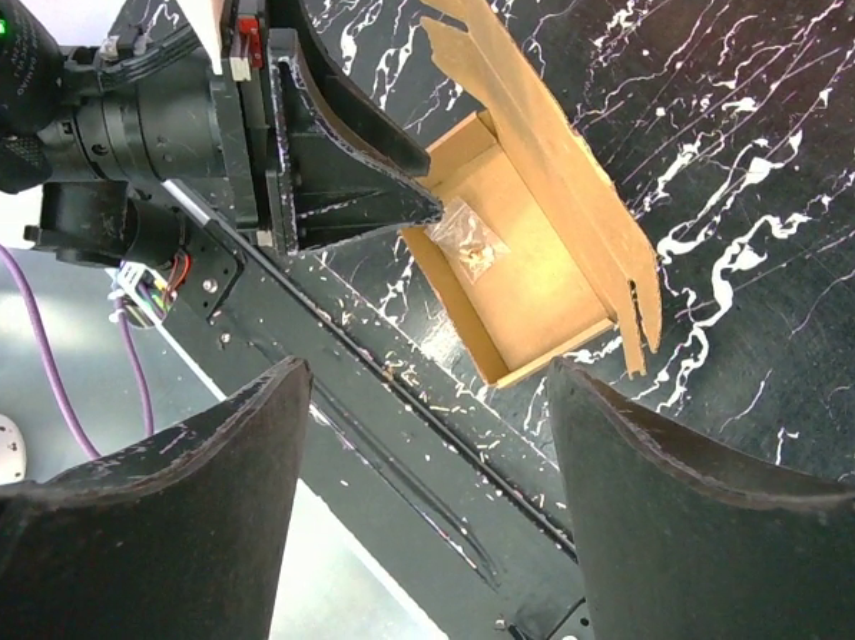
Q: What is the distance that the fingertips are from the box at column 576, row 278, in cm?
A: 29.6
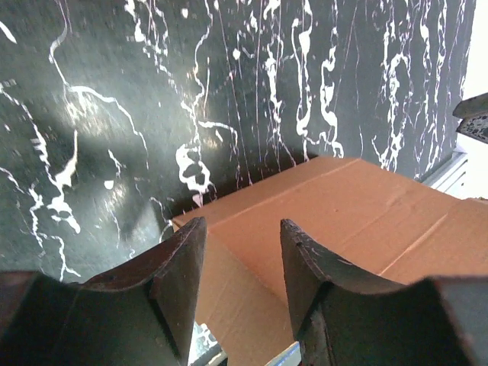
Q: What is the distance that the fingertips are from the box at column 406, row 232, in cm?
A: 12.5
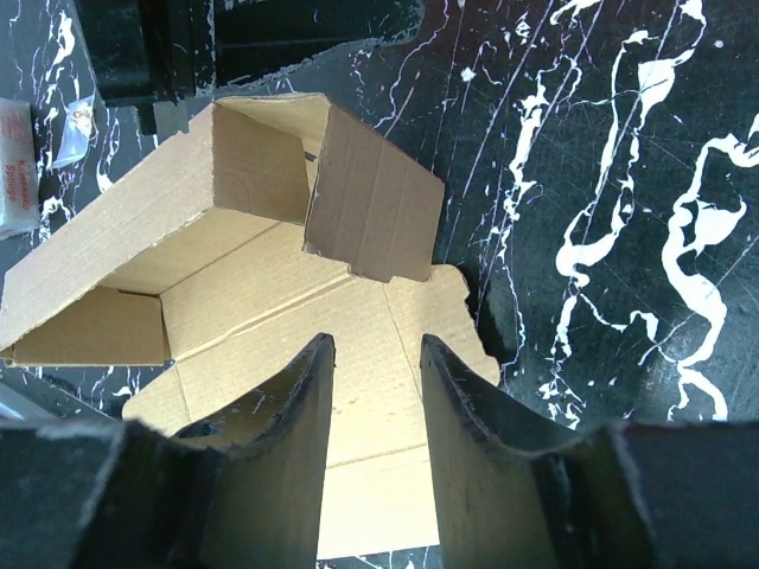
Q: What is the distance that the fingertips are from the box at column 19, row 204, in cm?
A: 39.6
